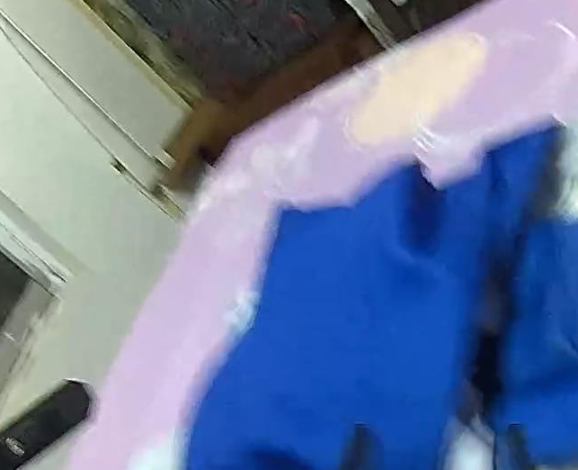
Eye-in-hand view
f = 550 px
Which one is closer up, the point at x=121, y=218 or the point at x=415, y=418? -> the point at x=415, y=418
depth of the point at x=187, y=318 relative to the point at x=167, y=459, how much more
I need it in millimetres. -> 156 mm
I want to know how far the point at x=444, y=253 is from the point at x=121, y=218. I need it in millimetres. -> 1353 mm
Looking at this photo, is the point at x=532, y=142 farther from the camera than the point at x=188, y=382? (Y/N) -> N
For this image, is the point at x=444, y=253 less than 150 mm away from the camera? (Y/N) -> N
